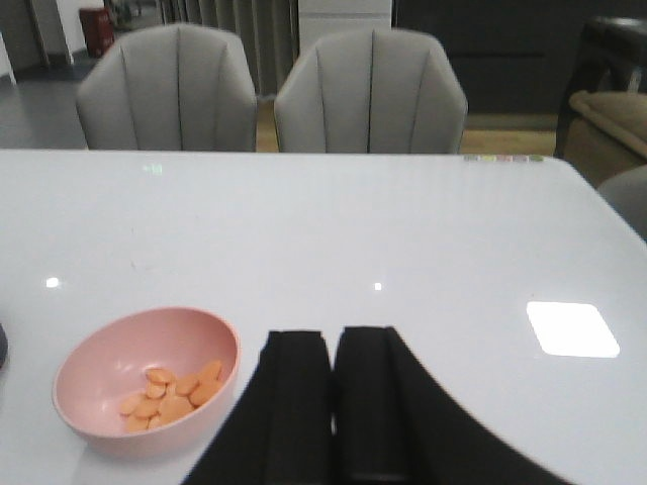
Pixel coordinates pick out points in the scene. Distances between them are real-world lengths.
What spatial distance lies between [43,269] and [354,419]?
1.993 ft

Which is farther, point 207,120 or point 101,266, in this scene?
point 207,120

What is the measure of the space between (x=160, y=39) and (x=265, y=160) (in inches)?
25.19

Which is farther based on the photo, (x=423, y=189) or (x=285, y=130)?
(x=285, y=130)

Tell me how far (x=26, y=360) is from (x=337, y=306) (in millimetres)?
292

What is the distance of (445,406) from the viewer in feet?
0.269

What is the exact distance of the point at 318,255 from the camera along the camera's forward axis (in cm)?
60.6

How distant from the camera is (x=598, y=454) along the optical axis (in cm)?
36.5

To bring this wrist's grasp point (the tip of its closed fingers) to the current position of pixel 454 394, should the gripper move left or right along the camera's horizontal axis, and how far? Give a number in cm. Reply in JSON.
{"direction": "right", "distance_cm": 10.8}

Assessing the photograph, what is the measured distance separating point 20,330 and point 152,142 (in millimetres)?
941

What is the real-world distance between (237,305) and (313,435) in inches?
18.03

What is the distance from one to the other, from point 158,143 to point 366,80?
0.583 meters

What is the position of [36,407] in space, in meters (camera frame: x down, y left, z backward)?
(0.144, 0.230, -0.408)

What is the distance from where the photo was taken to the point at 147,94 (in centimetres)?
130.8

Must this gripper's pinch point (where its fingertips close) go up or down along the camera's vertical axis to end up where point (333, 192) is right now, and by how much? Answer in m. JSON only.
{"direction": "up", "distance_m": 0.091}

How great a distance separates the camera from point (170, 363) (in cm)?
42.2

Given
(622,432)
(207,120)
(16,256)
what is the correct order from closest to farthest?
1. (622,432)
2. (16,256)
3. (207,120)

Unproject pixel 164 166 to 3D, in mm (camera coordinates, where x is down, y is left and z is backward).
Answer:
(-112, 272, -868)

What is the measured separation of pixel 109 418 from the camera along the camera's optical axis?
377 millimetres

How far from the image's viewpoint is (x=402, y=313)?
50.8 centimetres

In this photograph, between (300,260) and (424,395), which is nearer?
(424,395)

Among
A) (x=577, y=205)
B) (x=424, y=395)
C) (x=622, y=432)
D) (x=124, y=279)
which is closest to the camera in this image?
(x=424, y=395)

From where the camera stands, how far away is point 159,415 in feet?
1.261

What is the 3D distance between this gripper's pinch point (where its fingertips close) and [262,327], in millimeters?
384

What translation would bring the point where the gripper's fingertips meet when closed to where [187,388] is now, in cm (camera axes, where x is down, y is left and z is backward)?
(9.3, 10.9, -28.1)

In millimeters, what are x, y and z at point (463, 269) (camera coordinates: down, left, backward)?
(44, -165, -575)

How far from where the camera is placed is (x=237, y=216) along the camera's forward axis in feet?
2.297
